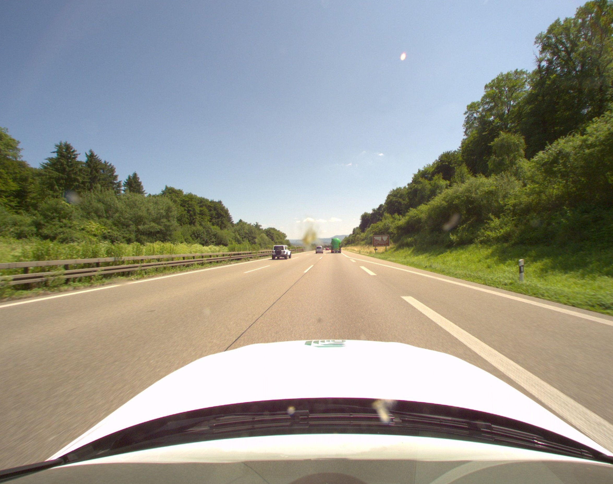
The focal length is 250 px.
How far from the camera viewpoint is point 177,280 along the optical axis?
503 inches

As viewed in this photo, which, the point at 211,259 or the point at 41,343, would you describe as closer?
the point at 41,343

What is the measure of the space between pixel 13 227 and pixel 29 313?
49838 mm

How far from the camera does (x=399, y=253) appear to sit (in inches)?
1410

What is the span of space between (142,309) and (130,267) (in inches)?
330

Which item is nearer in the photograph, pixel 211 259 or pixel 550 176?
pixel 550 176

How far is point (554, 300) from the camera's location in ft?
20.6

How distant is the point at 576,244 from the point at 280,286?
13.3 metres

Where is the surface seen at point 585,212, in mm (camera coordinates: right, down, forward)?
(14306, -1511, 12099)

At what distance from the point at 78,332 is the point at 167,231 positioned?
63599 mm

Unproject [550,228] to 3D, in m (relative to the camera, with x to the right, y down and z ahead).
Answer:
(13.33, -0.75, 12.98)

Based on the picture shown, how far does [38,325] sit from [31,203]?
86.7m

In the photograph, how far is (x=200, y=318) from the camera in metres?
5.74

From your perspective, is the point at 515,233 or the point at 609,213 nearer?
the point at 609,213

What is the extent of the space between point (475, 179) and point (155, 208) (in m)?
59.3

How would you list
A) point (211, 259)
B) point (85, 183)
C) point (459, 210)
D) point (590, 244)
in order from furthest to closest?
1. point (85, 183)
2. point (459, 210)
3. point (211, 259)
4. point (590, 244)

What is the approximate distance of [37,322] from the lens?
19.1 ft

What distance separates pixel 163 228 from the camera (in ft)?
189

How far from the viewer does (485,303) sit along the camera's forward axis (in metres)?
6.19

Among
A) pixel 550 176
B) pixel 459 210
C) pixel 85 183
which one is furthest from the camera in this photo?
pixel 85 183

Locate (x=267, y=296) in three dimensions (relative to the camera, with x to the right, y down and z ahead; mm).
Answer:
(-1213, 1713, 8112)

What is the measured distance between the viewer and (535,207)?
1682 centimetres

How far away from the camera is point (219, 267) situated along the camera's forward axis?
20997 millimetres
